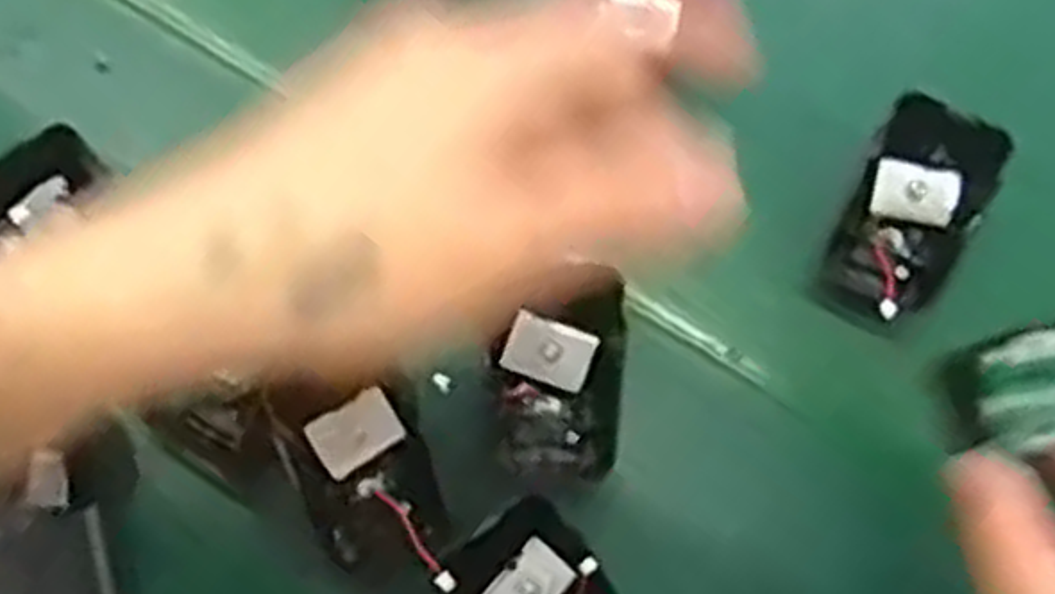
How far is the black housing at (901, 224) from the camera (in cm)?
44.3
